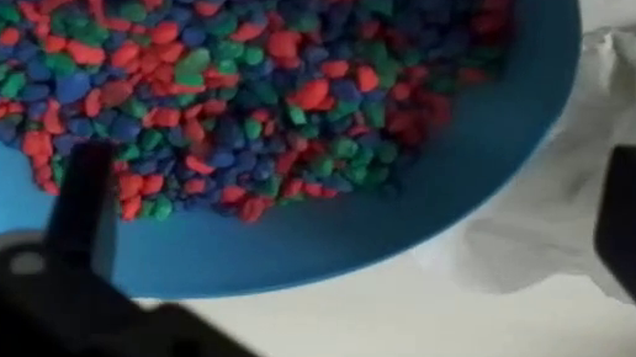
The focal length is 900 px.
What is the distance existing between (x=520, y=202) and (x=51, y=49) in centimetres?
19.8

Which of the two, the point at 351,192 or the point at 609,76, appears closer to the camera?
the point at 351,192

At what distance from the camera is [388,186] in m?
0.277

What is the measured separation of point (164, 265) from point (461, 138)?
98mm

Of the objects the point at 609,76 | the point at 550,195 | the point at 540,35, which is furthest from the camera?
the point at 550,195

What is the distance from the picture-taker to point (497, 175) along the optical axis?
0.256m

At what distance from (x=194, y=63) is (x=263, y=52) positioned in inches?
0.75

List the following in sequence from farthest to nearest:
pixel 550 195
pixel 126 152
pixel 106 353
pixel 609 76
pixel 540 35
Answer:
pixel 550 195 > pixel 609 76 > pixel 126 152 > pixel 540 35 > pixel 106 353

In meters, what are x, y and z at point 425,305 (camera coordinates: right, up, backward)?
(0.050, -0.060, -0.456)

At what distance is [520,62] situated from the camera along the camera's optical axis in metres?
0.233

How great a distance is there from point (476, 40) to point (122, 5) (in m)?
0.089

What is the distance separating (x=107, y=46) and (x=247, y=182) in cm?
6.4

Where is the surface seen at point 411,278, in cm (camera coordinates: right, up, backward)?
(4.1, -4.5, -43.0)

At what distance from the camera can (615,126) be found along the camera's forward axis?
334 millimetres

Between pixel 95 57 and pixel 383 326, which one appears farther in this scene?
pixel 383 326

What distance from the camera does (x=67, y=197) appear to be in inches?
5.15

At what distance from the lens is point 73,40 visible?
0.238 metres

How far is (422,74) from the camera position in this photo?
9.68 inches

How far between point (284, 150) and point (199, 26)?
0.050 metres

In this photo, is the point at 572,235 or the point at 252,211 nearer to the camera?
the point at 252,211

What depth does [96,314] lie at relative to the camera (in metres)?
0.100

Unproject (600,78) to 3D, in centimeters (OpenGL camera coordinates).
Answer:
(9.4, 3.5, -32.2)

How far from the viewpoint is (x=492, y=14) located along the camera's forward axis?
22.6cm
